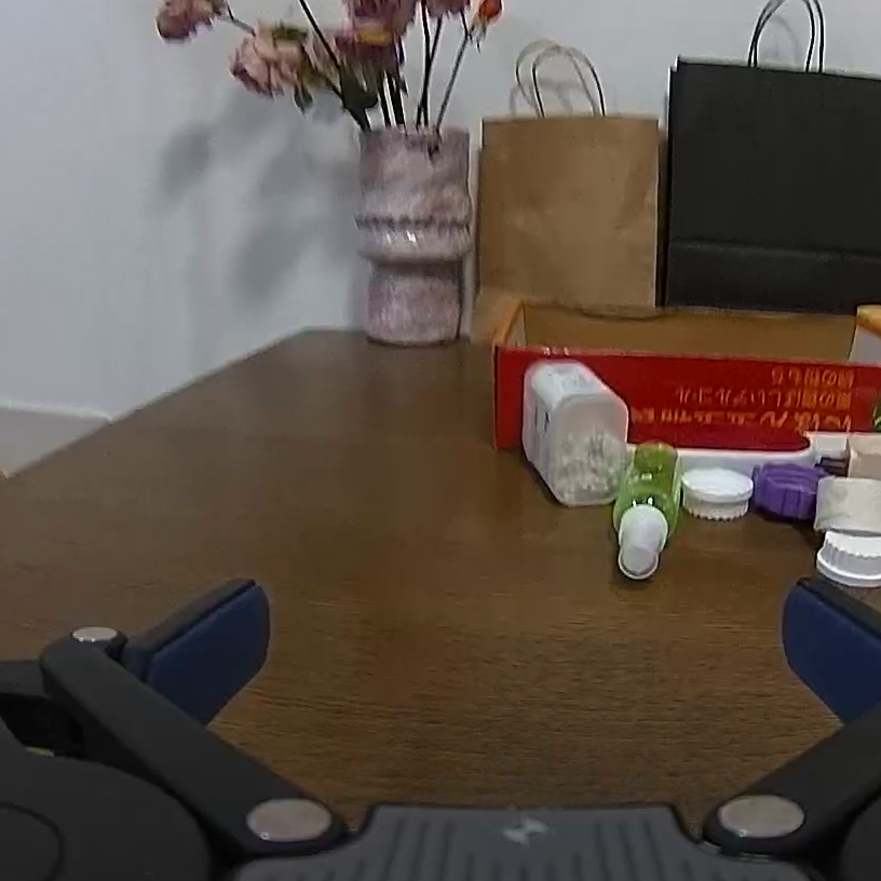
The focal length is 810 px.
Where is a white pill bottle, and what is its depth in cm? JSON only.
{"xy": [572, 432], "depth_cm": 43.7}
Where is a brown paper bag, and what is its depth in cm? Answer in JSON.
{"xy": [570, 213], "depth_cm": 88.5}
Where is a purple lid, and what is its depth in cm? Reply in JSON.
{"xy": [786, 493], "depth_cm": 42.0}
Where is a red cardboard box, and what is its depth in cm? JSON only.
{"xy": [727, 395], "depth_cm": 51.8}
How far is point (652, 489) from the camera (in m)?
0.41
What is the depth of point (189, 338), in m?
1.05
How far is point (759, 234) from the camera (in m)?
0.82
